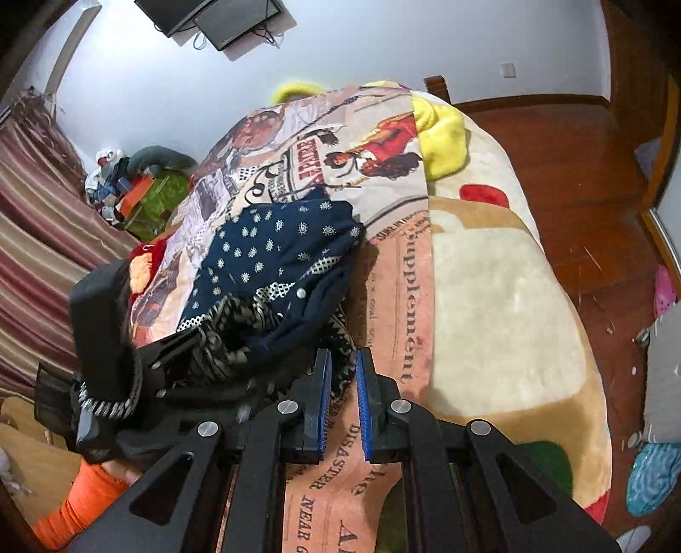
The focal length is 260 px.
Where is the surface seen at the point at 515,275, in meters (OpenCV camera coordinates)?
(0.164, -0.011, 0.210)

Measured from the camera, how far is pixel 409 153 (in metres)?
0.361

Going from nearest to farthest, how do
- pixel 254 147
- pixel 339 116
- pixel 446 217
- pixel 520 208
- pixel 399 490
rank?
pixel 399 490 → pixel 446 217 → pixel 520 208 → pixel 339 116 → pixel 254 147

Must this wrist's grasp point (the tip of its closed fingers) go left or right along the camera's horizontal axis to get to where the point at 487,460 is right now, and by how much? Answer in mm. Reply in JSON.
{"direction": "right", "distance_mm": 37}

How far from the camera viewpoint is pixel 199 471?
0.046m

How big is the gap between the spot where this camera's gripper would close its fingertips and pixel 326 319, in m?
0.083

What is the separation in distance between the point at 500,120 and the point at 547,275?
56.96 inches

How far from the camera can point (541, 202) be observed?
78.1 cm

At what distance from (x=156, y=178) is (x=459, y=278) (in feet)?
6.331

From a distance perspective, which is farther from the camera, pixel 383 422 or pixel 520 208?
pixel 520 208

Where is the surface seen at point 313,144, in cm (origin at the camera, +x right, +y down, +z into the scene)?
(-5.7, -27.8, 45.4)

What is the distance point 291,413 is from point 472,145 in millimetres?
505

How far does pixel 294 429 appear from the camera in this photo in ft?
0.234

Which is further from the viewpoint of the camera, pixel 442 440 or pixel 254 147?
pixel 254 147

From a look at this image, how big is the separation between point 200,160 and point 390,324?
1.917 meters

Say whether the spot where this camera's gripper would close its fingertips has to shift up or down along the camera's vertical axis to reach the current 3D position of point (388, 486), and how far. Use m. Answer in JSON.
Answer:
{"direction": "down", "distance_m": 0.094}

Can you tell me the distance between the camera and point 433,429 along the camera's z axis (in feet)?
0.213

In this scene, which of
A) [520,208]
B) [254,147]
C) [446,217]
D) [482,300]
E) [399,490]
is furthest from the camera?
[254,147]

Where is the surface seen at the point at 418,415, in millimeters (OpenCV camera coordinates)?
(23, 40, 72)

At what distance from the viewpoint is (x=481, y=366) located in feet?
0.594

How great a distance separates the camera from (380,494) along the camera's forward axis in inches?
5.11

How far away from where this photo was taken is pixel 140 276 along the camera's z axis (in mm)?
665

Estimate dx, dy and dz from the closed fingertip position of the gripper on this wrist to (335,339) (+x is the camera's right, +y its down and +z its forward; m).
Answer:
(-0.008, 0.007, 0.085)

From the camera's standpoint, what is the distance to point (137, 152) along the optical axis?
1155 mm

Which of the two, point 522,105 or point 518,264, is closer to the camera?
point 518,264

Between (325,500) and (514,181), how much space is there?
1.667ft

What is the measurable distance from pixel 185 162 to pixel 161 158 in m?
0.199
